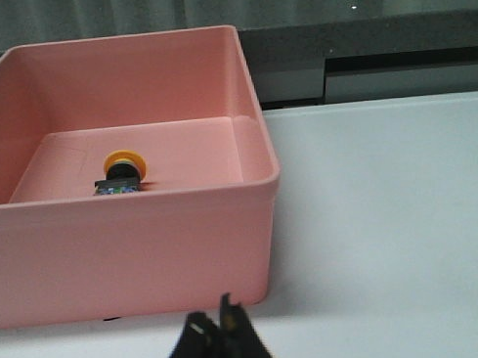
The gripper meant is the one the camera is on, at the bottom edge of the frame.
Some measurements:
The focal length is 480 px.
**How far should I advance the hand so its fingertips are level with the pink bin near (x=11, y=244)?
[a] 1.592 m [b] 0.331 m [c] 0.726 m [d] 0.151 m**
[d]

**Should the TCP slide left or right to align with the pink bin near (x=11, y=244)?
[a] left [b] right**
[a]

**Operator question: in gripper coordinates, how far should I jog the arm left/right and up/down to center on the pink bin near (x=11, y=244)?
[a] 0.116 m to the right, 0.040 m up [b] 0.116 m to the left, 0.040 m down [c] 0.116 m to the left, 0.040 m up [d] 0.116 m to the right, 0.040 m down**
[b]

